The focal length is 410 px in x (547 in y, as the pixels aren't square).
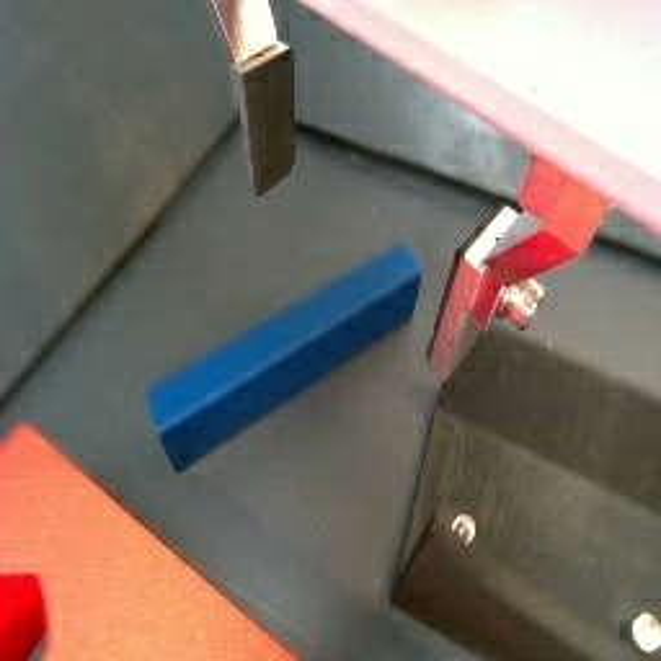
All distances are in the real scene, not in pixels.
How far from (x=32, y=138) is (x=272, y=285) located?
15.0 cm

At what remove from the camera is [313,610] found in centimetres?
17.3

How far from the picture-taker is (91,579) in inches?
5.13

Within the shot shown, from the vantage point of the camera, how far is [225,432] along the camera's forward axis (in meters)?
0.203

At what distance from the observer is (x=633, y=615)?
0.555 ft

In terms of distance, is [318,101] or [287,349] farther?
[318,101]

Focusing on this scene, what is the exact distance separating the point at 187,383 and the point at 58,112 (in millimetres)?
159

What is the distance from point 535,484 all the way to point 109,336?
0.784ft

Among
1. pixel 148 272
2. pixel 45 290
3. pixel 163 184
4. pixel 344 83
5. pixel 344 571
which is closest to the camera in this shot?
pixel 344 571

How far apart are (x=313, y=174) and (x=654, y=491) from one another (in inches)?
10.03

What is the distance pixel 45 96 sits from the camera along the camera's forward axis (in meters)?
0.234

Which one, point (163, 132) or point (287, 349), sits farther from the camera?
point (163, 132)

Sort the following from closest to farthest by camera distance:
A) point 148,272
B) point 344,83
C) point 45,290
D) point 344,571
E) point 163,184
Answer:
point 344,571, point 45,290, point 148,272, point 163,184, point 344,83

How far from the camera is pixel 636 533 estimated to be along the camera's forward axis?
185 millimetres

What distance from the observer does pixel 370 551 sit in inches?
7.29

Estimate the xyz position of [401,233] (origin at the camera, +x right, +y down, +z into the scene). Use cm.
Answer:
(5.6, -5.3, 28.6)

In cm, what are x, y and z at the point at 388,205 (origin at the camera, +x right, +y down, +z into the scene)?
(4.9, -7.1, 30.0)

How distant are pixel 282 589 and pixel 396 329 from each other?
12.7 centimetres

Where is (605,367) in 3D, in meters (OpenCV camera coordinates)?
(0.167, 0.015, 0.237)

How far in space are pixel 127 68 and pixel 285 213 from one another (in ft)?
0.418

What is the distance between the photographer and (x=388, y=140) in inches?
12.40

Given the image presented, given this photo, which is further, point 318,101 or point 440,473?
point 318,101

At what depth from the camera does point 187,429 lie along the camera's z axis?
18.4cm
